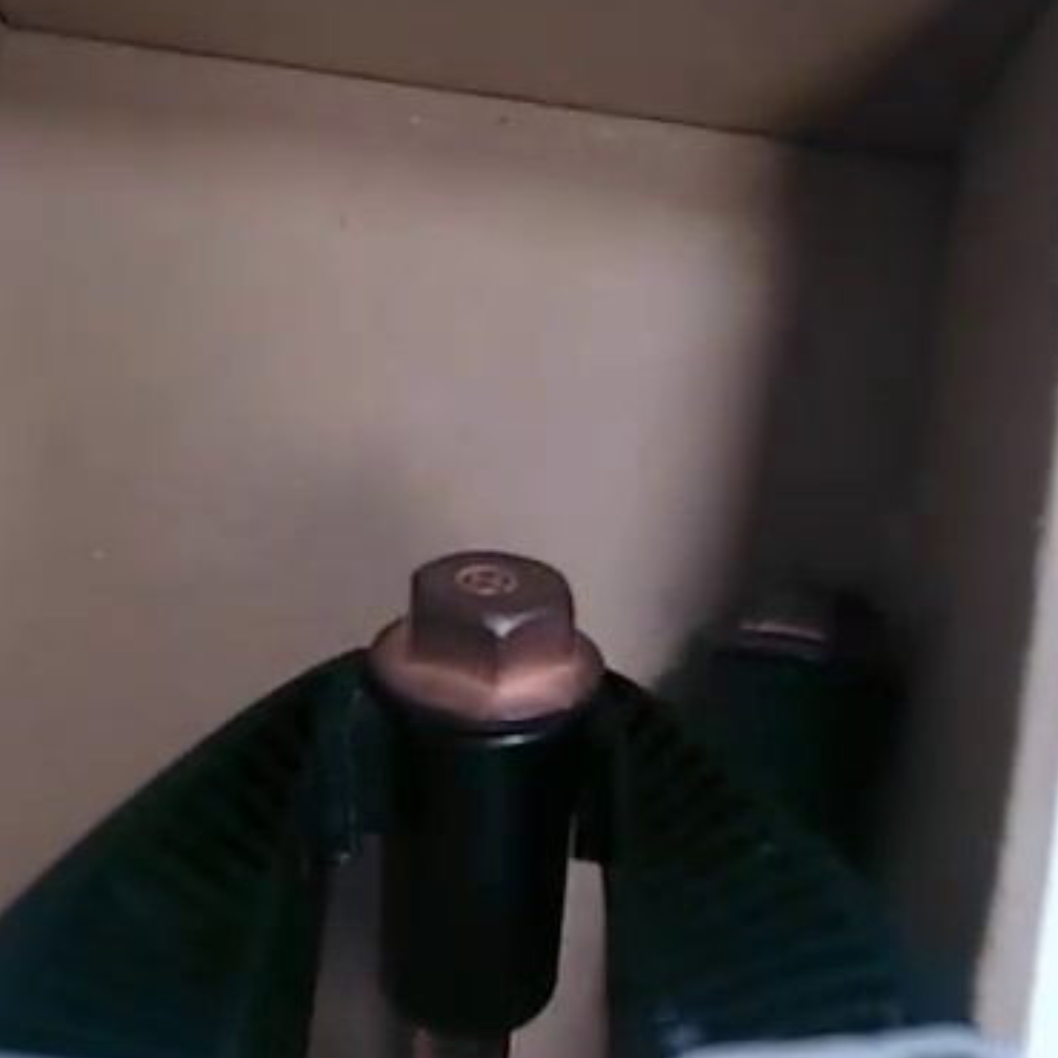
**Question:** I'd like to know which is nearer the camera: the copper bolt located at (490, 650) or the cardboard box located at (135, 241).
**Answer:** the copper bolt

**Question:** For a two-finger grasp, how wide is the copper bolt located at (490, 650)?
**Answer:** 20mm

